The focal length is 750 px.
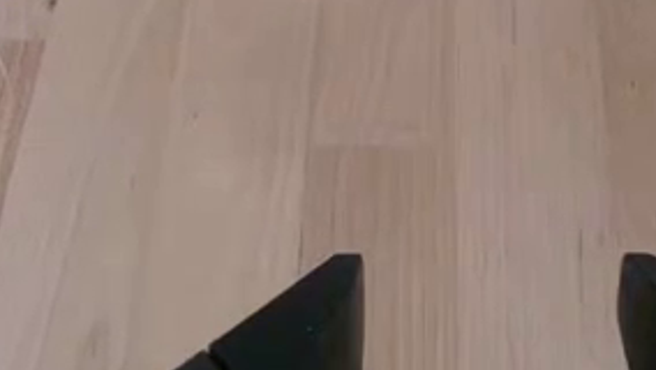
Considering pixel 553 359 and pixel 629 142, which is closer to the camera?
pixel 553 359

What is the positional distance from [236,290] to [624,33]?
149 millimetres

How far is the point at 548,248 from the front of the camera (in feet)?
0.702

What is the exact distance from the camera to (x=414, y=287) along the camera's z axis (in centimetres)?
21.6

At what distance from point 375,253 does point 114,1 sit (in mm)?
134

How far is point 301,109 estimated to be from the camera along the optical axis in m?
0.246

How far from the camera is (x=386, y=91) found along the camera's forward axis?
243mm

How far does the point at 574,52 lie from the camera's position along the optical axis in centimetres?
23.8

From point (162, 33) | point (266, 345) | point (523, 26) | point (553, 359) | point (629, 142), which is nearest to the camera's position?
point (266, 345)

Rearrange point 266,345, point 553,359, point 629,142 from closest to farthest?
point 266,345
point 553,359
point 629,142

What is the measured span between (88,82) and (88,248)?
0.194 feet

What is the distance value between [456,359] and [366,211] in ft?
0.169

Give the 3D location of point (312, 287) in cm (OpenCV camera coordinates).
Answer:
(-0.1, 1.2, 9.1)

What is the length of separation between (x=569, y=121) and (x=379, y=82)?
62 mm

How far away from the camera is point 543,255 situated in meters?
0.213

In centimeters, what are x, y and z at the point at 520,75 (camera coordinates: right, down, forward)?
(6.3, -3.6, 23.8)

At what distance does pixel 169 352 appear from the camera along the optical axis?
0.221 meters

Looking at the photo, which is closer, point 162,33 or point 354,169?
point 354,169

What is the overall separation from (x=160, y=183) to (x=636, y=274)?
6.79 inches

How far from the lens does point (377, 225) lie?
226mm

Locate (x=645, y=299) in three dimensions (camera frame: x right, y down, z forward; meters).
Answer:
(0.041, 0.015, 0.093)

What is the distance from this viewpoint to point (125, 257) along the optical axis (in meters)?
0.235
